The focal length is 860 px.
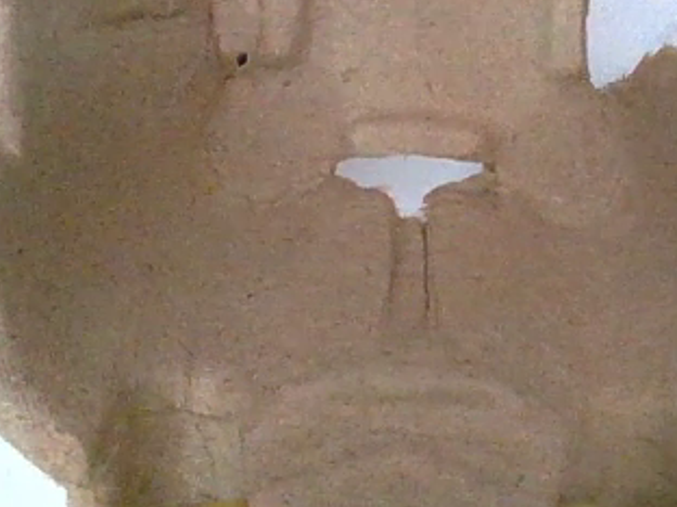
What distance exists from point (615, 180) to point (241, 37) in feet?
0.160

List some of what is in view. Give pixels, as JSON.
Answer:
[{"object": "carrier", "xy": [396, 118]}]

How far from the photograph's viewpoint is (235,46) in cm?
10.7

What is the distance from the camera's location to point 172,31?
0.098 meters

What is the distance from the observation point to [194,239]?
10.1cm

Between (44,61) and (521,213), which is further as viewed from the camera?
(521,213)

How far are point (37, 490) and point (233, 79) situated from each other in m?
0.250

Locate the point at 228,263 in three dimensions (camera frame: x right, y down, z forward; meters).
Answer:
(-0.013, 0.001, 0.100)

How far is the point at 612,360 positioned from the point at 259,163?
0.163 feet

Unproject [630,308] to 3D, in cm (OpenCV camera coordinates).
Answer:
(3.2, 0.6, 9.2)

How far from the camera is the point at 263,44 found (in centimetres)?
10.7

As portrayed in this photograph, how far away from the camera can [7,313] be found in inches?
3.19

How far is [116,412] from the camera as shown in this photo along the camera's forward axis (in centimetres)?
8.9

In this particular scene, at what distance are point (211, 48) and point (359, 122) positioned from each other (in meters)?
0.021

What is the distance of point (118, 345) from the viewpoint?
0.090m

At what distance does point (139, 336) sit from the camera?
9.2cm
